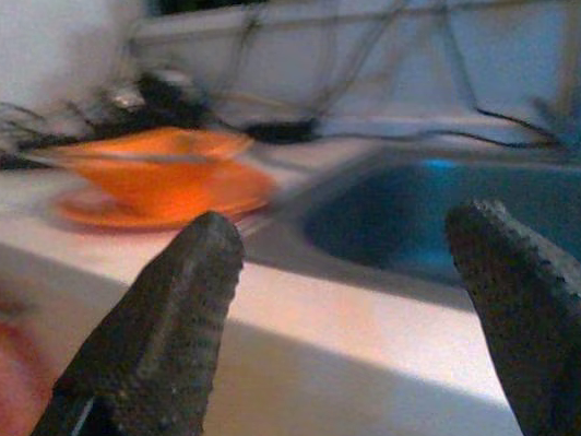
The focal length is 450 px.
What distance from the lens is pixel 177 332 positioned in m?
0.069

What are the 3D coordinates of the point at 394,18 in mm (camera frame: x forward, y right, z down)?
(632, 154, -295)

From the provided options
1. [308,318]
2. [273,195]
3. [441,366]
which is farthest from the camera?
[273,195]

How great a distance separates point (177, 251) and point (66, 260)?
33.7 cm

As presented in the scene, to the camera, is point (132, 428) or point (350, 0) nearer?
point (132, 428)

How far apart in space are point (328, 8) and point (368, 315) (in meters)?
0.583

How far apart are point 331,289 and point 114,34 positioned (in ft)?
2.935

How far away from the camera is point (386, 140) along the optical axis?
0.712 meters

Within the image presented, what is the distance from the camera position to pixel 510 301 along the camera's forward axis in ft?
0.248

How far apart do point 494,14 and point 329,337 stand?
529 millimetres

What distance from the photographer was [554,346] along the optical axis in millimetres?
63

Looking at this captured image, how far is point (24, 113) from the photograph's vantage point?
2.703 ft

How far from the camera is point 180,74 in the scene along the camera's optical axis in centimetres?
87.7

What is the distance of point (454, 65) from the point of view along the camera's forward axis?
2.045ft

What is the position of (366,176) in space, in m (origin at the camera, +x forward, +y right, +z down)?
(0.567, 0.099, -0.054)

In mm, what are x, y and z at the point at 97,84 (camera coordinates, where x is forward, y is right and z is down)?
(940, -405, -281)

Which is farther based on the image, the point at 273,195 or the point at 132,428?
the point at 273,195

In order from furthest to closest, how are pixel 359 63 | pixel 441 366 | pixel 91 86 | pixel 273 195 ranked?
pixel 91 86
pixel 359 63
pixel 273 195
pixel 441 366

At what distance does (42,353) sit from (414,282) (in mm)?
429

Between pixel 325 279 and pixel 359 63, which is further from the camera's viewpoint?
pixel 359 63

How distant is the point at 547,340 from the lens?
0.065 metres

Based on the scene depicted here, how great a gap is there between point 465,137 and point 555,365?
0.651 meters

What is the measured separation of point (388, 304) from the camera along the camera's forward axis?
268 millimetres
